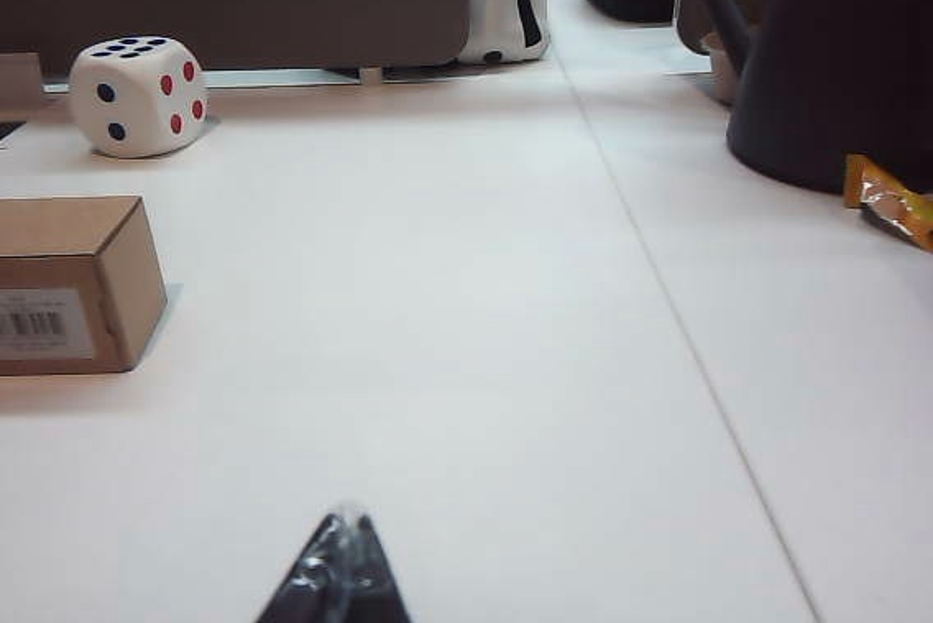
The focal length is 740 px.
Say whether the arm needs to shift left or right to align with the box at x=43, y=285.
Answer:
left
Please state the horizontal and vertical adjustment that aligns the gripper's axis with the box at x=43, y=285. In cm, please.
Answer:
left 17.0 centimetres, then down 12.5 centimetres
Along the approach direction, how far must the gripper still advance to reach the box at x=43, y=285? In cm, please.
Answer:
21.8 centimetres
